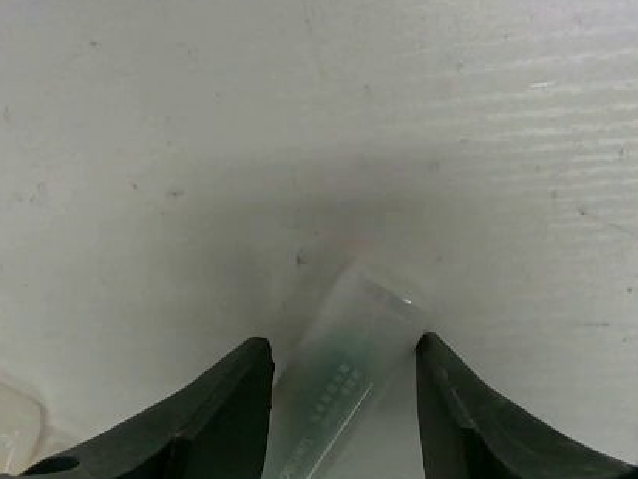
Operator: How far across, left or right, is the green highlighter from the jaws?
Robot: Right by 0.6 cm.
